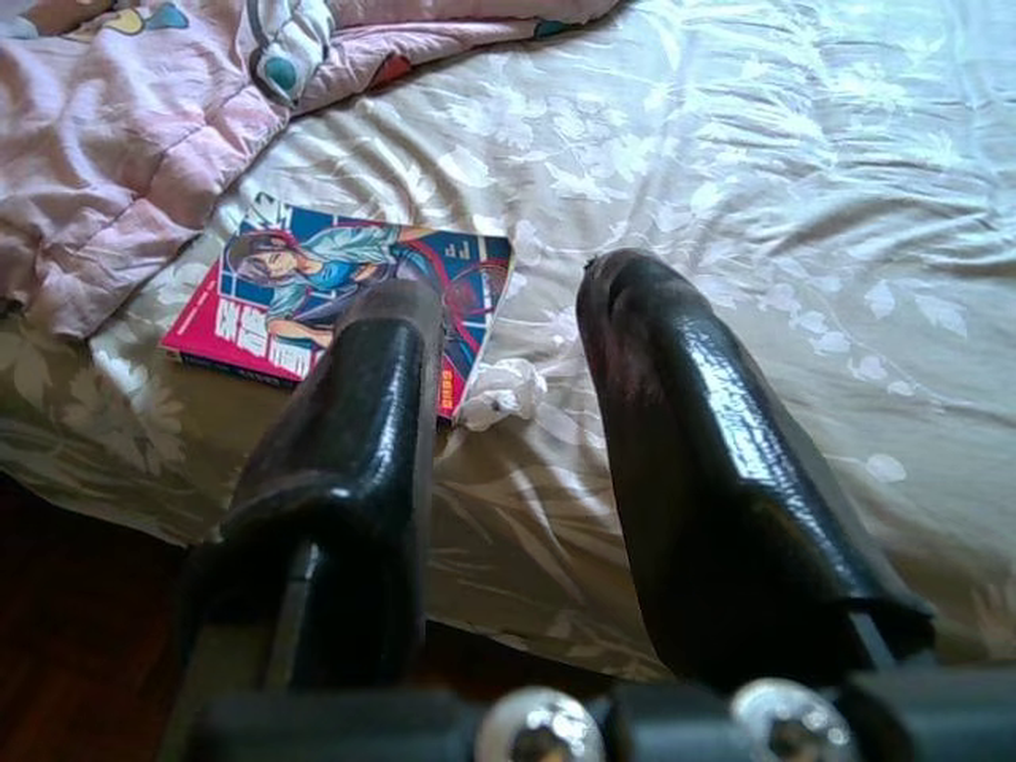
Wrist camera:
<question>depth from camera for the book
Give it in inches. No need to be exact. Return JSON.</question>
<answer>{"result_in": 18}</answer>
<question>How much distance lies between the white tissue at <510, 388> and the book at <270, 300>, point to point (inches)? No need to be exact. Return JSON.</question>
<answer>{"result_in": 8}</answer>
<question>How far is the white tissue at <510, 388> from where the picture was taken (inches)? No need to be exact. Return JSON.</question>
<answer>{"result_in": 16}</answer>
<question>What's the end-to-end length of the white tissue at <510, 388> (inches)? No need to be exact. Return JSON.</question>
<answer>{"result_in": 2}</answer>
